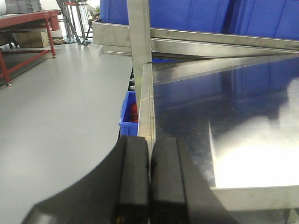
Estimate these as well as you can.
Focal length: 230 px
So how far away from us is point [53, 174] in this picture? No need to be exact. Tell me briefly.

From where the picture was taken, point [53, 174] is about 128 centimeters away.

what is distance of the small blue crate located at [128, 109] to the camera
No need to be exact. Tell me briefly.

The range from the camera to the small blue crate located at [128, 109] is 107 centimeters.

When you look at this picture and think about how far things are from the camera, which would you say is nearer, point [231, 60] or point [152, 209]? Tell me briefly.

Of point [152, 209] and point [231, 60], the one nearer the lens is point [152, 209].

